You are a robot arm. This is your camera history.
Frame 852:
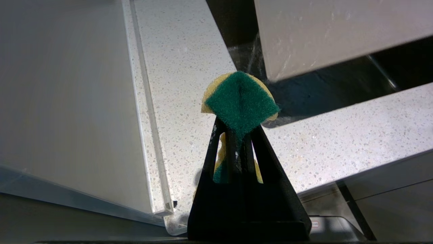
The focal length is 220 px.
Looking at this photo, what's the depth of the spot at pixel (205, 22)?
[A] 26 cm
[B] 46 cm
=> [B] 46 cm
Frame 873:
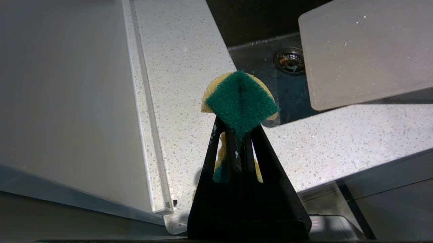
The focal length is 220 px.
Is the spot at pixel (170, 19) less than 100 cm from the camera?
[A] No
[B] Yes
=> [B] Yes
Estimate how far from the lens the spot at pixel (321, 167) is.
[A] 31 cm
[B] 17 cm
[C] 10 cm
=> [A] 31 cm
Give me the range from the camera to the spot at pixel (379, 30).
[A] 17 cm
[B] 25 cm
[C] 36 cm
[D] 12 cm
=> [C] 36 cm
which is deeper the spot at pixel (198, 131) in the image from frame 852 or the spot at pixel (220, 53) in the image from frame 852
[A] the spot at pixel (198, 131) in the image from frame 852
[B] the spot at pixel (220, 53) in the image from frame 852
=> [B] the spot at pixel (220, 53) in the image from frame 852
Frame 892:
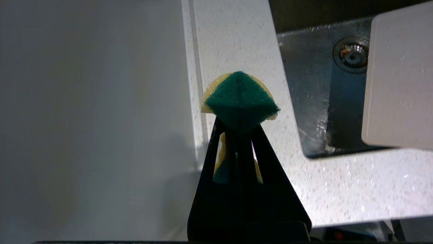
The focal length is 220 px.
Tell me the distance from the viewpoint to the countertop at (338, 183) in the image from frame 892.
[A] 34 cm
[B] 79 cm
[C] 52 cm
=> [A] 34 cm
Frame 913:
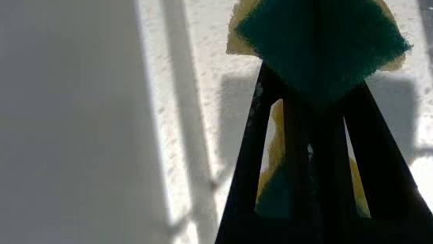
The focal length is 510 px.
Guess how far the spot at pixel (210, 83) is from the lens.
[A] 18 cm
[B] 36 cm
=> [B] 36 cm
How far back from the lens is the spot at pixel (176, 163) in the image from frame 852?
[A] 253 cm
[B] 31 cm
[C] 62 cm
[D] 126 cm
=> [B] 31 cm
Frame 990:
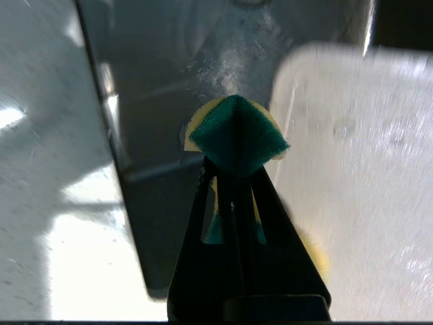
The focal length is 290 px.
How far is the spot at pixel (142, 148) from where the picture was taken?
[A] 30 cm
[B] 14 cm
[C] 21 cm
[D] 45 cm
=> [C] 21 cm
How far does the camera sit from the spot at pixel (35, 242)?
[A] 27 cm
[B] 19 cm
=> [B] 19 cm
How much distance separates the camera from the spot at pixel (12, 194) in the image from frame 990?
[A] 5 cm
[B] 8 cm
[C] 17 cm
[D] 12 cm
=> [C] 17 cm
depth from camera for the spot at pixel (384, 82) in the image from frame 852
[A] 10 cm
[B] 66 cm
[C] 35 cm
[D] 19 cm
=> [B] 66 cm
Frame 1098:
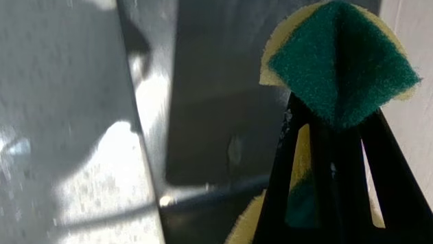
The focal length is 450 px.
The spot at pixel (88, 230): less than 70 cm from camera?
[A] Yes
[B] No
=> [A] Yes
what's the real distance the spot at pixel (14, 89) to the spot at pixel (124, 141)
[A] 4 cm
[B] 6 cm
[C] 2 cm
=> [B] 6 cm
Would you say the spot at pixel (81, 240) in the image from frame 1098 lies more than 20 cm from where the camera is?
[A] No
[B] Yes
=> [B] Yes
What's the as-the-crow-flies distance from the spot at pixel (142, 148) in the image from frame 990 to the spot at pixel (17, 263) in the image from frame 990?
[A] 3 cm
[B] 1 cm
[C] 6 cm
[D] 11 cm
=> [D] 11 cm
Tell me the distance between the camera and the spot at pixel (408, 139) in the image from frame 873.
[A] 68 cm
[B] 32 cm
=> [B] 32 cm
